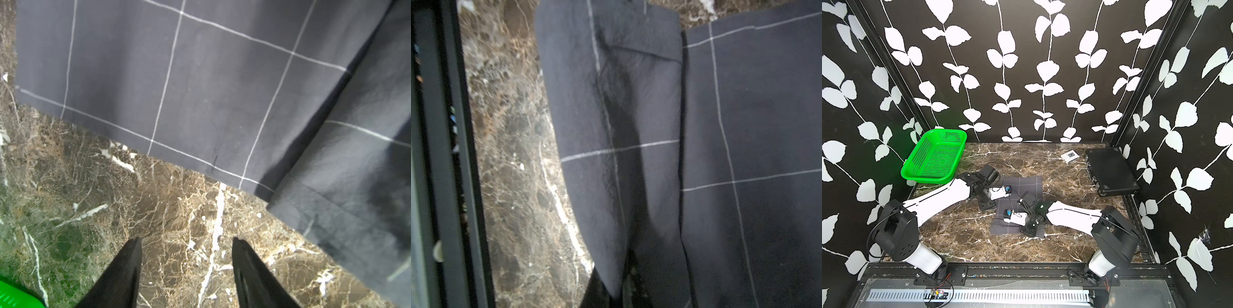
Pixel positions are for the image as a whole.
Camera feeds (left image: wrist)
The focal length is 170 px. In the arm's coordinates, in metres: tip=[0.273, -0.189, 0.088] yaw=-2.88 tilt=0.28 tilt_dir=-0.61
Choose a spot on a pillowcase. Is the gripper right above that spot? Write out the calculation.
Pillowcase: pixel (160, 80)
Going straight down, the gripper lands at: (204, 186)
Gap right in the image: about -0.037 m
Gap up in the image: about 0.090 m
Image right, in the arm's axes = (cos(yaw), sin(yaw)) = (cos(-2.88), sin(-2.88)) = (-0.966, -0.259)
Image up, in the arm's axes = (-sin(yaw), cos(yaw)) = (0.259, -0.966)
Move = gap right * image right + gap up * image up = -0.037 * (-0.966, -0.259) + 0.090 * (0.259, -0.966) = (0.059, -0.077) m
Goal = tip + move = (0.273, -0.189) + (0.059, -0.077) = (0.332, -0.266) m
Length of the move = sqrt(0.059^2 + (-0.077)^2) = 0.097 m
Lined up (within 0.02 m)? 0.097 >= 0.02, so no
